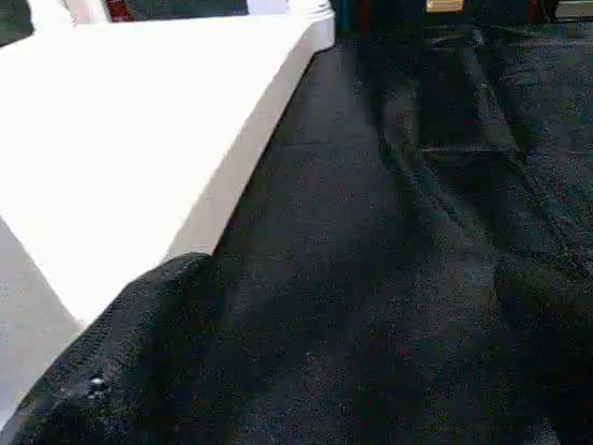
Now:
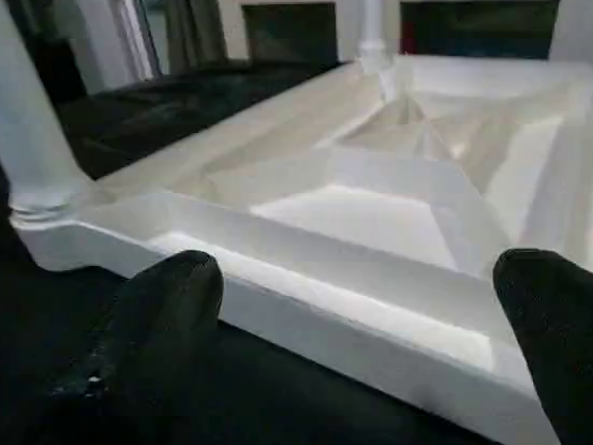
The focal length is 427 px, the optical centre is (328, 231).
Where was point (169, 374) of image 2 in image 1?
on the gripper
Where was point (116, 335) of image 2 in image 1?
on the gripper
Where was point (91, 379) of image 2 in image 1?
on the gripper
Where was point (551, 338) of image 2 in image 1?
on the gripper
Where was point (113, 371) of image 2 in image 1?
on the gripper
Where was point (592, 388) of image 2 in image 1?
on the gripper
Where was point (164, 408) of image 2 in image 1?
on the gripper
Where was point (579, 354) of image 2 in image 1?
on the gripper
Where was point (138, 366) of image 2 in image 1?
on the gripper
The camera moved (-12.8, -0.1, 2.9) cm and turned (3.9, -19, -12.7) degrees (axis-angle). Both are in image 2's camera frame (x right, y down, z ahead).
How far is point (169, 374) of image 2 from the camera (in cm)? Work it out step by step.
Match in image 1: it moves with the camera, so can't triangulate
Depth ≈ 7.5 cm
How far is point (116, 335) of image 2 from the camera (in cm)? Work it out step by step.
Match in image 1: it moves with the camera, so can't triangulate
Depth ≈ 6.8 cm
